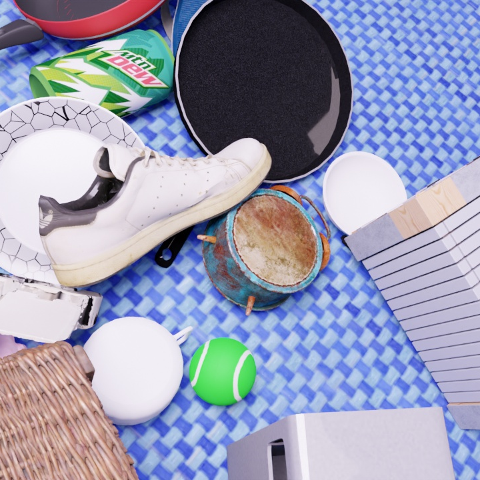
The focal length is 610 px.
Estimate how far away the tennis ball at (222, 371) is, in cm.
59.5
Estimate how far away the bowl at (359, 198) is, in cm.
72.7
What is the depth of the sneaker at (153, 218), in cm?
58.2
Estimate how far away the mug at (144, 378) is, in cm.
57.5
